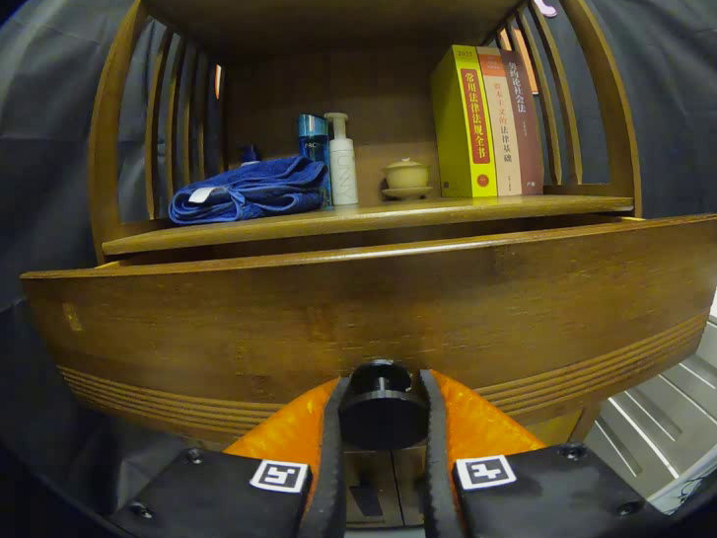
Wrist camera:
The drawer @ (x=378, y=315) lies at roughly 5.8 in from the camera.
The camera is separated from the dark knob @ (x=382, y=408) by 4.4 in.
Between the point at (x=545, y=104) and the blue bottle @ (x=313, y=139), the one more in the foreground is the point at (x=545, y=104).
